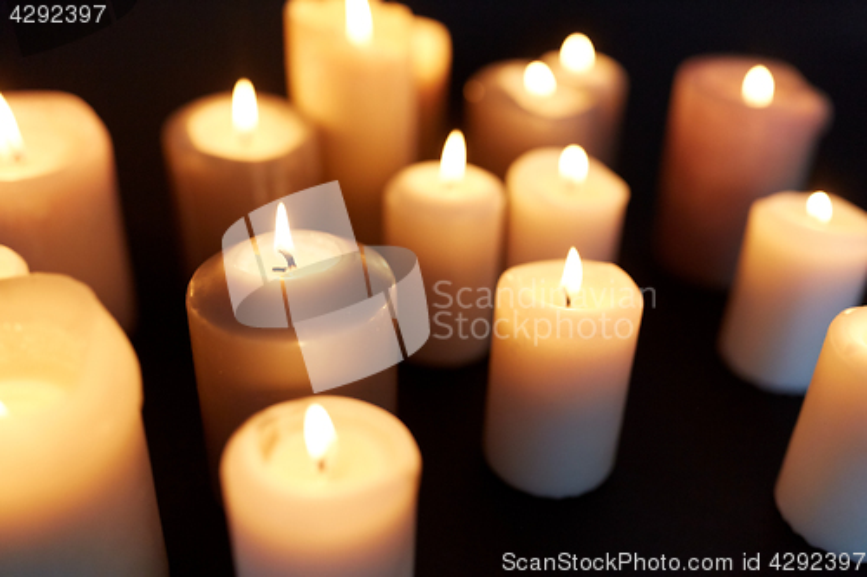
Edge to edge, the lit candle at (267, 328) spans 78 mm.
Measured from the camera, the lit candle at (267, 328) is 426 mm away.
